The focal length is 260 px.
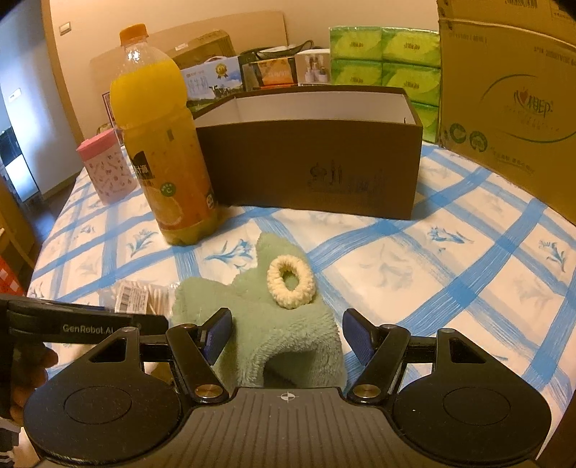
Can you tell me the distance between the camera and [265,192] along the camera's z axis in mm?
341

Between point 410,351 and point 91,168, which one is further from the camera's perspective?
point 91,168

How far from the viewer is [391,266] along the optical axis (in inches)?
9.94

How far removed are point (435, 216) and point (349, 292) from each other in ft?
0.543

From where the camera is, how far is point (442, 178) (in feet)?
1.198

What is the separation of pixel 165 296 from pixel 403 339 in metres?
0.237

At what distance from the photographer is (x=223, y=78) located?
2.532 ft

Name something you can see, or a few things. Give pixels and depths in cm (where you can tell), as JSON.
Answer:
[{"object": "big cardboard carton", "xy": [504, 100]}, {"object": "open brown box", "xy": [313, 158], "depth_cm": 28.5}, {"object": "green cloth", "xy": [273, 341], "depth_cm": 12.7}, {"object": "orange juice bottle", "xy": [158, 151], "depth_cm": 24.7}, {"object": "scrunchie", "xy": [291, 286], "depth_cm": 22.5}, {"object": "pink cup", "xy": [107, 166], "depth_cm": 41.8}]

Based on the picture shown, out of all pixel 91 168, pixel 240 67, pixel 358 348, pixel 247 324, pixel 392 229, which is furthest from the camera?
pixel 240 67

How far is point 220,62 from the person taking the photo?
0.734m

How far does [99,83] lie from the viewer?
1.125m

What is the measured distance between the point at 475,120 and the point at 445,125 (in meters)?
0.078

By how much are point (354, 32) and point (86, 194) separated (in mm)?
738

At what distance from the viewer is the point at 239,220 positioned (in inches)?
13.54

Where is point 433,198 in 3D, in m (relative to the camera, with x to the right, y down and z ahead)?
(0.202, -0.069, 0.328)

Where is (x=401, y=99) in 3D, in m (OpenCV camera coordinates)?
(0.203, -0.266, 0.396)

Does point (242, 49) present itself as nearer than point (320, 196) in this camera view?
No

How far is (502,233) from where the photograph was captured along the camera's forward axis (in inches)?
10.20
